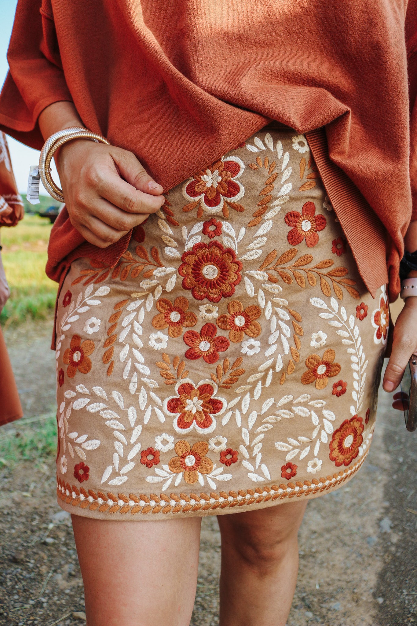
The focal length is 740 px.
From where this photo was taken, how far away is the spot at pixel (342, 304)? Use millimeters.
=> around 891 mm
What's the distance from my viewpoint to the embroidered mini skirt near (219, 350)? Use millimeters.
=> around 857 mm
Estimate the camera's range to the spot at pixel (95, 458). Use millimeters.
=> around 827 mm
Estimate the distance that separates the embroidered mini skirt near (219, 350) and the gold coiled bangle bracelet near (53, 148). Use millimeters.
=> around 296 mm
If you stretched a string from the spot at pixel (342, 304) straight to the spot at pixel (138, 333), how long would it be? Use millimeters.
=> around 247 mm
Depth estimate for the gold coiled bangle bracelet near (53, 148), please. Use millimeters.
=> around 833 mm
